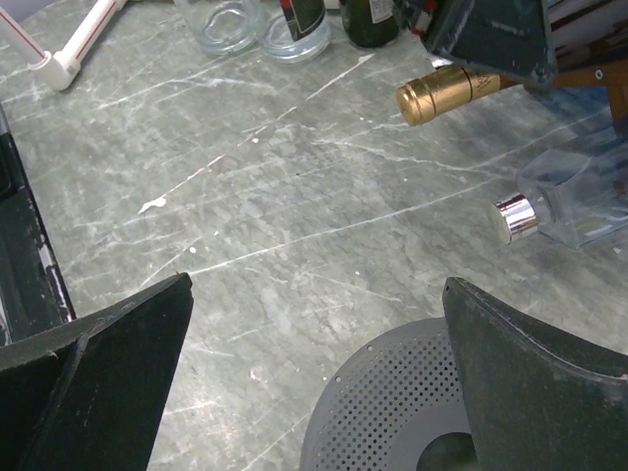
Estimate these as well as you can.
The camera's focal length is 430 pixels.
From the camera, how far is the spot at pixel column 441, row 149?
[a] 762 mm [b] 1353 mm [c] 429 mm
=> c
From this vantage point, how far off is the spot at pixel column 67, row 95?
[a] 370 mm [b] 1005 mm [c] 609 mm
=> c
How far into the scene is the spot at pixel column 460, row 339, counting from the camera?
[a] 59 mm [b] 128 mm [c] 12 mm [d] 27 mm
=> b
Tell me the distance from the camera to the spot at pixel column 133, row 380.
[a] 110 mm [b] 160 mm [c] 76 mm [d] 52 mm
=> a
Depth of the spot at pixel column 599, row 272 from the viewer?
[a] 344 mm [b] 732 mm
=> a
